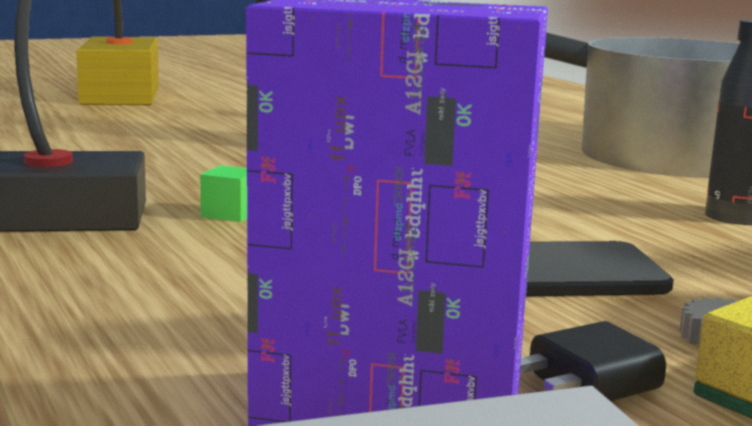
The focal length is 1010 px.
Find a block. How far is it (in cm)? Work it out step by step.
Pixel: (223, 193)
Edge pixels: (223, 166), (223, 219)
Apparent span = 219 - 166 = 53 px
True span: about 3.7 cm
Depth = focal length * true span / apparent span = 1010 * 3.7 / 53 = 70.5 cm
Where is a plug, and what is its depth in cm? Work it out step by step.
Pixel: (596, 360)
Edge pixels: (530, 348), (665, 370)
Apparent span = sqrt((665 - 530)^2 + (370 - 348)^2) = 137 px
True span: about 5.7 cm
Depth = focal length * true span / apparent span = 1010 * 5.7 / 137 = 42.0 cm
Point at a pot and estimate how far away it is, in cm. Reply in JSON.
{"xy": [648, 99], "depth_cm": 81.4}
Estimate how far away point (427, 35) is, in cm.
33.1
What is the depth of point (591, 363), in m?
0.413
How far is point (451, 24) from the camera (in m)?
0.328
